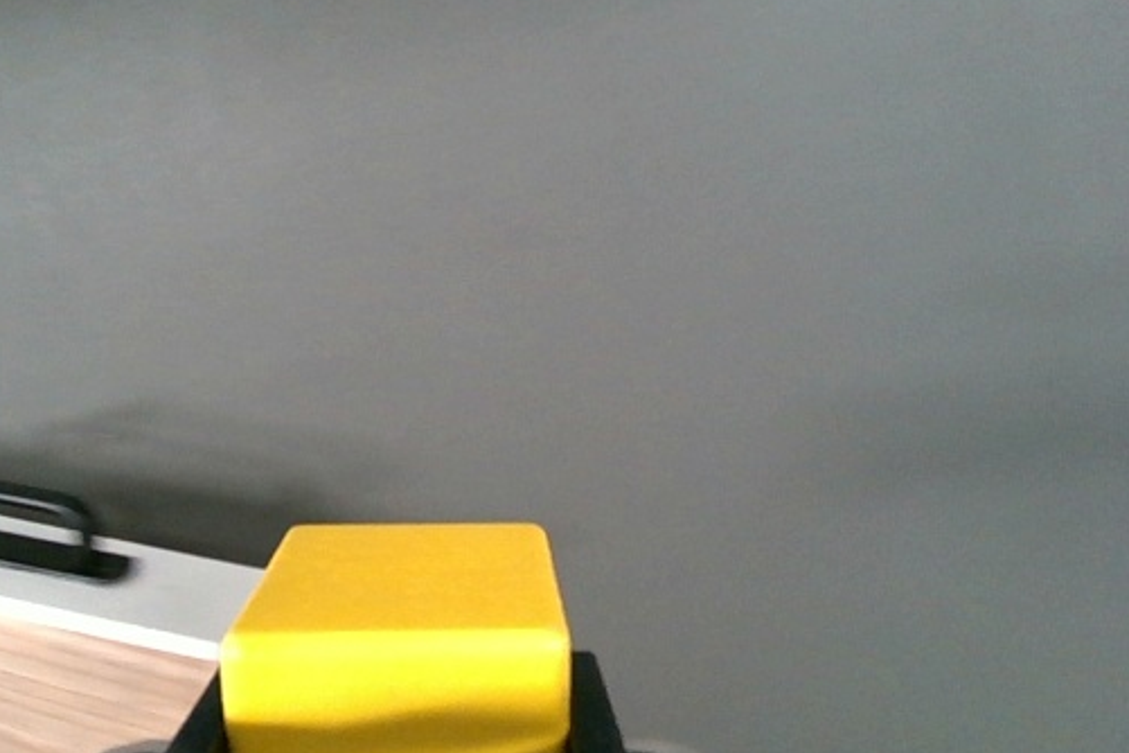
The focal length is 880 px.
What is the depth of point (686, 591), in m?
0.537
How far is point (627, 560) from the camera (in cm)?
53.5
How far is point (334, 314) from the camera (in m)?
0.513
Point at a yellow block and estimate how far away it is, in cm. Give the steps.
Location: (395, 666)
Opposite edges: (228, 728), (566, 728)
Size in pixels = 566 - 228 = 338 px
True size: about 4.8 cm
Distance = focal length * true size / size in pixels = 880 * 4.8 / 338 = 12.5 cm
